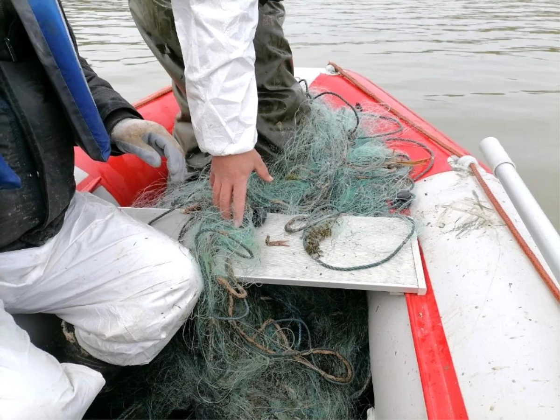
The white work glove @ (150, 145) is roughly 10 centimetres across.
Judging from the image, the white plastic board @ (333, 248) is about 74 centimetres long.
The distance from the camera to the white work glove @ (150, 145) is 180 centimetres.
